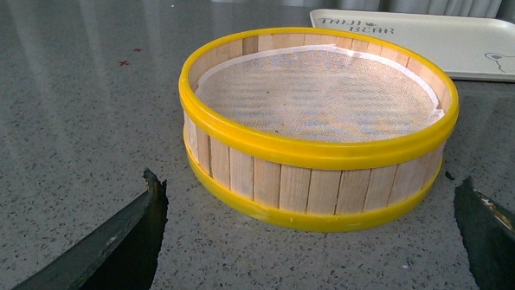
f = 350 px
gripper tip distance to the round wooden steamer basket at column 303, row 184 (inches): 4
